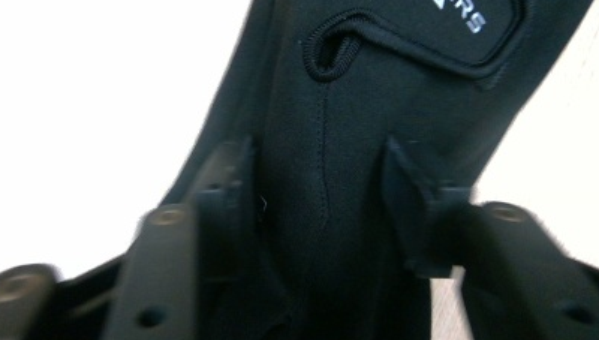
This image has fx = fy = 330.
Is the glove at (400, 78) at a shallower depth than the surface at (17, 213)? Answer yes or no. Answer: yes
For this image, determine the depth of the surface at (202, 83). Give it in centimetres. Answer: approximately 11 cm
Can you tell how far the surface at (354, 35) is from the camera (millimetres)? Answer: approximately 83 mm
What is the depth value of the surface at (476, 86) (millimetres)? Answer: approximately 92 mm
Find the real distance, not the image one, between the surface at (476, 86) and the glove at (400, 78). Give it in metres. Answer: approximately 0.02 m
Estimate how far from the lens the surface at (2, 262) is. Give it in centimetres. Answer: approximately 11 cm
